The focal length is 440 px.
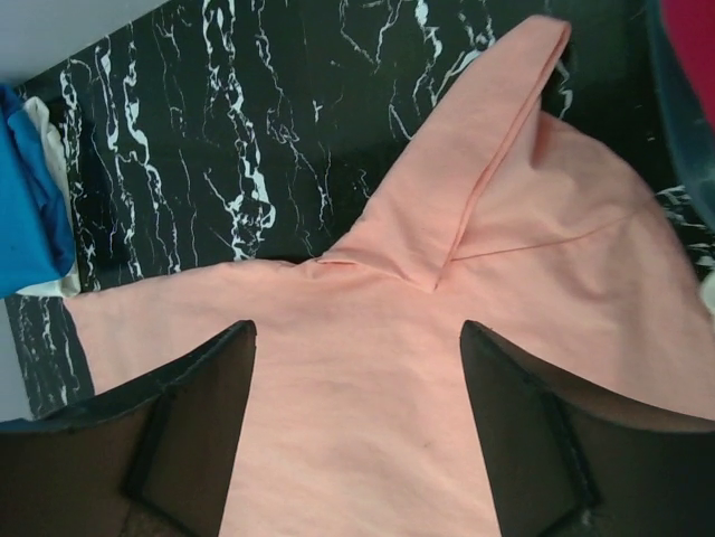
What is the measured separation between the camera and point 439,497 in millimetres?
339

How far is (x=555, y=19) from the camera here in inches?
9.78

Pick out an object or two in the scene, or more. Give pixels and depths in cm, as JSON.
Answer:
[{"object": "blue shirt", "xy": [28, 213], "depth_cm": 47.5}]

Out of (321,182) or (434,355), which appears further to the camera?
(321,182)

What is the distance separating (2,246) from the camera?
1.619ft

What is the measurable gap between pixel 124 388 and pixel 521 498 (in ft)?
0.290

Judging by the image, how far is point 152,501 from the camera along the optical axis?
0.252 ft

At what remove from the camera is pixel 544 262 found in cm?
27.4

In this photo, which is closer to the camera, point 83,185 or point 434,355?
point 434,355

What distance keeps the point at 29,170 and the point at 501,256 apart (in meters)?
0.510

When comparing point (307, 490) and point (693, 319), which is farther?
point (307, 490)

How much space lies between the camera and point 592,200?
0.252 m

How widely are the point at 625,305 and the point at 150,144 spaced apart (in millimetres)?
433

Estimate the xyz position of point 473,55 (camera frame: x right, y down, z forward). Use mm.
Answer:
(70, -138, 275)

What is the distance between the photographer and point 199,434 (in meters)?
0.099

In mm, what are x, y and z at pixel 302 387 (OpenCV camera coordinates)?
(-53, 101, 388)

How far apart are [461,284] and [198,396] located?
0.758 ft

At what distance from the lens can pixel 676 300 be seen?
0.242m
